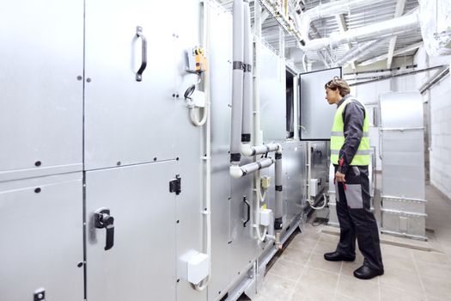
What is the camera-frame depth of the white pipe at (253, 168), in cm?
153.7
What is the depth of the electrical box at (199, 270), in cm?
116.3
